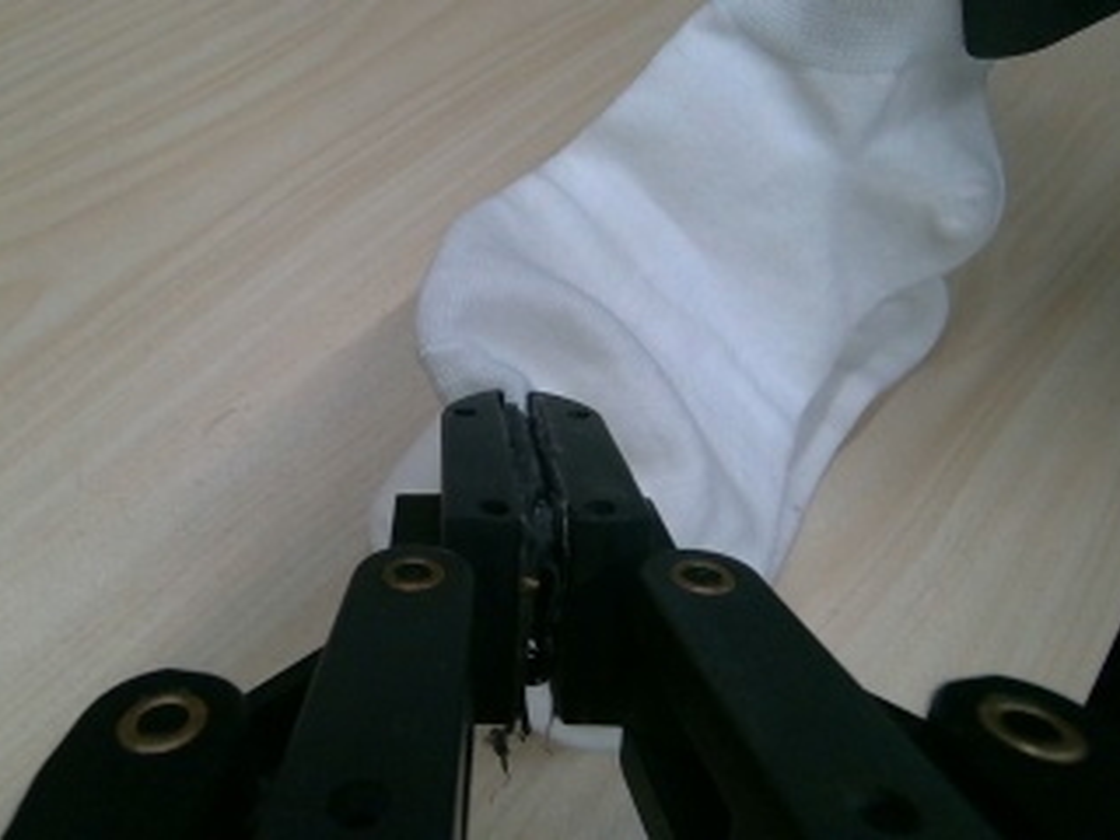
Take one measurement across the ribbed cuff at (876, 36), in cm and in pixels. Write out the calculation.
Actual span ≈ 4.1 cm
Edges: (754, 36), (960, 36)
Span in pixels = 960 - 754 = 206 px
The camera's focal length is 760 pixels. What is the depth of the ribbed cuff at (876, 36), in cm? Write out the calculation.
Distance = focal length × actual span / span in pixels = 760 × 4.1 / 206 = 15.1 cm
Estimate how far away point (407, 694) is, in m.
0.058
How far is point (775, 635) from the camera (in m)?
0.065
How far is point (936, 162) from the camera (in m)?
0.166
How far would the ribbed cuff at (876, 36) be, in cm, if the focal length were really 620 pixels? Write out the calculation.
Distance = focal length × actual span / span in pixels = 620 × 4.1 / 206 = 12.3 cm
